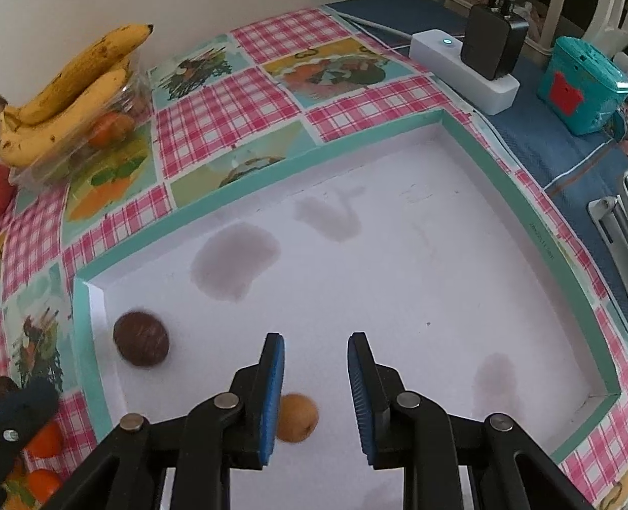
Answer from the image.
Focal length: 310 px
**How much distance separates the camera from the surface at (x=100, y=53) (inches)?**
Close to 8.1 in.

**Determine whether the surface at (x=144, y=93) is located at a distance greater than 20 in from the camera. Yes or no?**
No

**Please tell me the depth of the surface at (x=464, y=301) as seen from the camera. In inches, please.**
I'd say 6.6 in.

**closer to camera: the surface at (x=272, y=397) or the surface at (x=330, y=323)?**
The surface at (x=272, y=397) is nearer.

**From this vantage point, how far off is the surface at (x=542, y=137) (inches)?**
Looks like 8.4 in.

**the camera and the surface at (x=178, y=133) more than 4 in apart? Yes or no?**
Yes

